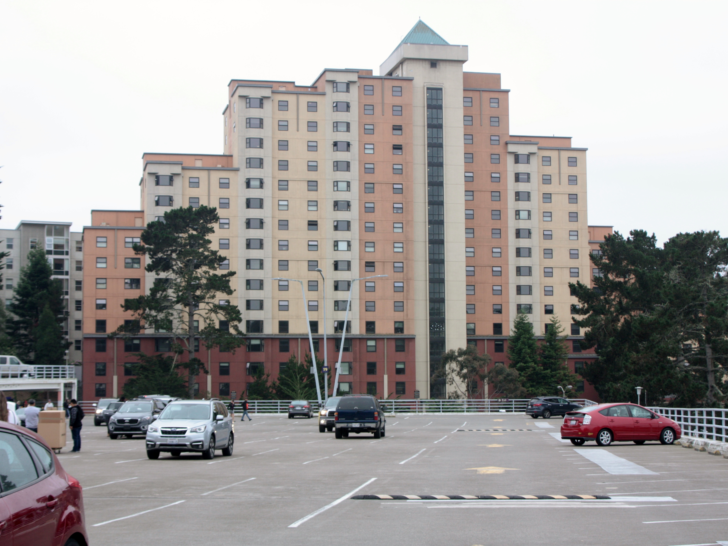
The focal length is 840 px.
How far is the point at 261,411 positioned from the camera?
77.0m

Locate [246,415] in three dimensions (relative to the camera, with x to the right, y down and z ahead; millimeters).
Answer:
(-8518, 10278, 60854)

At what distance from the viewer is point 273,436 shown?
129 feet

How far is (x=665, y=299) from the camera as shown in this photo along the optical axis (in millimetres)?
59114

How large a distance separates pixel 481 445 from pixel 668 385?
93.5 feet

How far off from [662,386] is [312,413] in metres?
28.2

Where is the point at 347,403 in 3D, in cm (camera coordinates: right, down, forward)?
(-72, 557, 3612)

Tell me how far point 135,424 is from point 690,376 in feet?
121

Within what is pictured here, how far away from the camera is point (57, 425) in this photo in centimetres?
2687

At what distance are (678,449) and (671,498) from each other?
45.3 ft

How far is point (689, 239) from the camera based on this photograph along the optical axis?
6412cm

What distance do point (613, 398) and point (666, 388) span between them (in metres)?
14.8

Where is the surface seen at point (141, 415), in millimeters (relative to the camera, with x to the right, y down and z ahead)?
(-9893, 6333, 37382)

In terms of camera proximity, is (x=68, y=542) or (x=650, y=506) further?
(x=650, y=506)

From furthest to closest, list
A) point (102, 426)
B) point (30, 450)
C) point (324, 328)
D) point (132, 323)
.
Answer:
point (132, 323) > point (324, 328) > point (102, 426) > point (30, 450)

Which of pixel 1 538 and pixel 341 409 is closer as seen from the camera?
pixel 1 538

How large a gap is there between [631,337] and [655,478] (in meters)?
57.2

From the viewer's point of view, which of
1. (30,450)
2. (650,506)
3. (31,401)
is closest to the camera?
(30,450)

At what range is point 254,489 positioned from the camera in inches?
635

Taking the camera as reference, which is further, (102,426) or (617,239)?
(617,239)

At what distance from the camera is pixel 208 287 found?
259 feet

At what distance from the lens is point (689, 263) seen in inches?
2499

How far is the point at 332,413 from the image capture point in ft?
143
